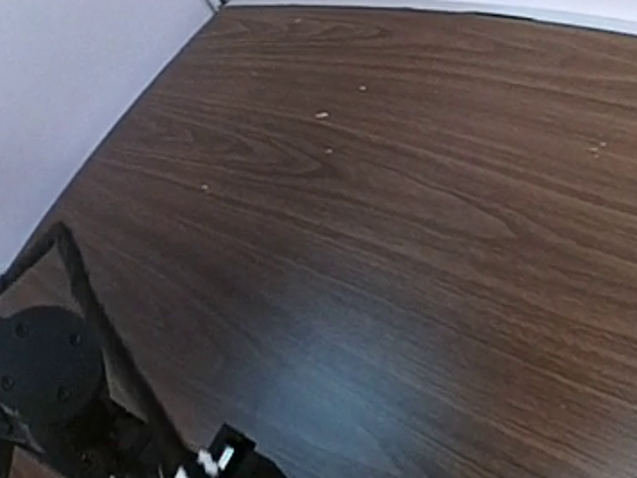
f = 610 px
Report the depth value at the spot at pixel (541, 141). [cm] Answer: 45.9 centimetres
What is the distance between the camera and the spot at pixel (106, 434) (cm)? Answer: 29.6 centimetres
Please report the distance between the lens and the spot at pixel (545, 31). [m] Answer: 0.535 metres
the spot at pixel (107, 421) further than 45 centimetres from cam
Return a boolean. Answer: false
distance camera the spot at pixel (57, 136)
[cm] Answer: 81.7 centimetres
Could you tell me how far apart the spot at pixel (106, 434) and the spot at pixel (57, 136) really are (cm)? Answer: 63.4 centimetres
